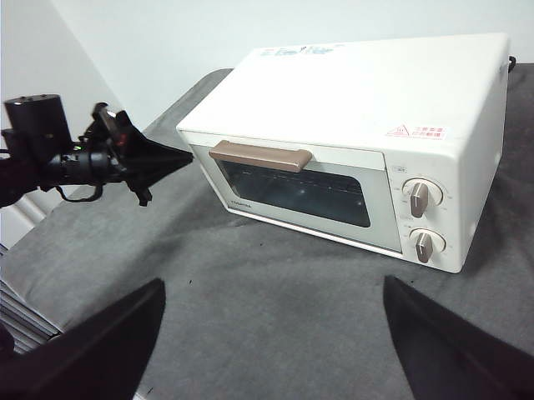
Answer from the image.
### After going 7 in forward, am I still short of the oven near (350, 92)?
yes

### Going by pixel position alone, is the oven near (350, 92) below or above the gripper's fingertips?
above

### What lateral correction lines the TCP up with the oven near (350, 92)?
right: 87 mm

